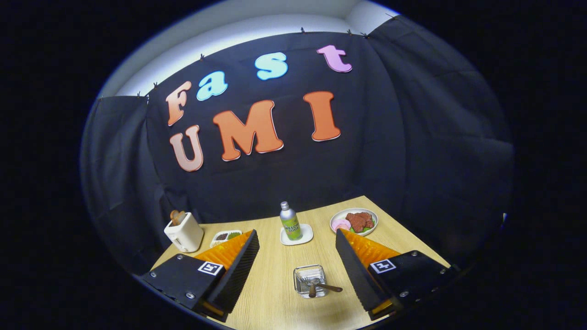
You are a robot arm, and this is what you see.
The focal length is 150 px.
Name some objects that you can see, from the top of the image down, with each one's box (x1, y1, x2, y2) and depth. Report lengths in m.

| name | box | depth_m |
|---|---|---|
| blue letter | [255, 52, 288, 81] | 0.663 |
| blue letter | [196, 71, 228, 101] | 0.670 |
| orange letter | [303, 91, 341, 142] | 0.770 |
| orange letter | [213, 100, 283, 161] | 0.743 |
| orange letter | [170, 125, 203, 171] | 0.795 |
| green silver bottle | [280, 201, 302, 241] | 0.501 |
| brown meat | [345, 213, 365, 233] | 0.523 |
| pink round food slice | [331, 218, 351, 232] | 0.559 |
| white round plate | [280, 224, 313, 246] | 0.573 |

